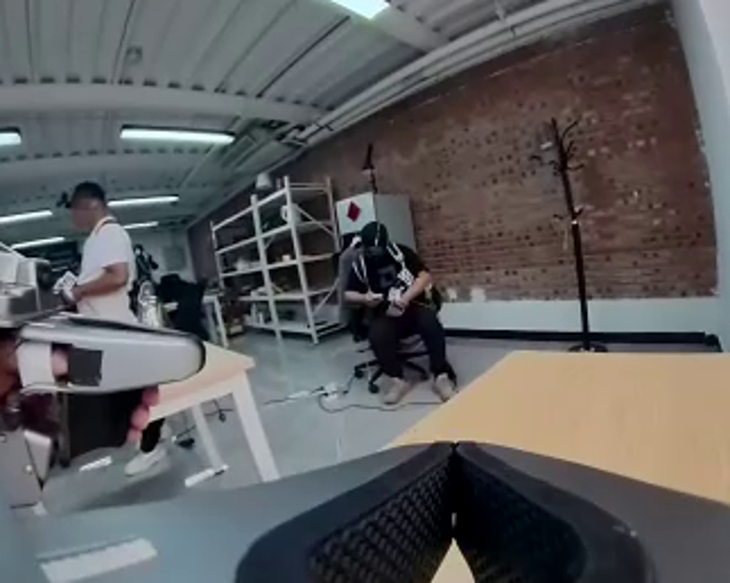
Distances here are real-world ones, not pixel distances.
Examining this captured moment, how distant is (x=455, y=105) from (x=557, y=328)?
220.9 cm

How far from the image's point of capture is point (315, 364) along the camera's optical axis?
3.41m

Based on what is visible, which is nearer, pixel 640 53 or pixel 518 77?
pixel 640 53

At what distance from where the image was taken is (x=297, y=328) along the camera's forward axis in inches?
179.08

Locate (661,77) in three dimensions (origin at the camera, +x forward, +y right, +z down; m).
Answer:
(1.521, 1.917, -1.492)

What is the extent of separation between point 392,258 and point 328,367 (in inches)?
54.04

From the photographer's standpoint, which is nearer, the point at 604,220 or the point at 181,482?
the point at 181,482

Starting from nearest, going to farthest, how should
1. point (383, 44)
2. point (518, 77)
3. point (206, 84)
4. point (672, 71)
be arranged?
point (672, 71) → point (518, 77) → point (383, 44) → point (206, 84)

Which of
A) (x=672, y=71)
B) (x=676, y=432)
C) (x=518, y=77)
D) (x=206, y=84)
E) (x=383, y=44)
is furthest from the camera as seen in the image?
(x=206, y=84)

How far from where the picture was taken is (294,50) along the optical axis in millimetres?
2808

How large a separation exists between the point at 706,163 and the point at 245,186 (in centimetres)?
629.8

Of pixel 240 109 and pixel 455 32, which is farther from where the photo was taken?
pixel 240 109

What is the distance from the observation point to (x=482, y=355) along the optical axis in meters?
2.69

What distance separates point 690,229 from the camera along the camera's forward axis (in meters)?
1.62

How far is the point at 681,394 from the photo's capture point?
12.90 inches

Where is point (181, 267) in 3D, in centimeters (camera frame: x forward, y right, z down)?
(688.8, -371.4, -45.3)

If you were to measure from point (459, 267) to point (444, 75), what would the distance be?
181.0 cm

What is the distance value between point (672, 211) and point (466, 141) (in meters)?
1.81

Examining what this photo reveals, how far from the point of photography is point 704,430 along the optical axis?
251mm

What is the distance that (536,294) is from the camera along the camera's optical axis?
2612 millimetres

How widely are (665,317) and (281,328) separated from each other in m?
4.46

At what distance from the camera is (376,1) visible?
5.744ft

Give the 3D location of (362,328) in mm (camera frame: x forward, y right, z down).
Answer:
(2579, -21, 277)
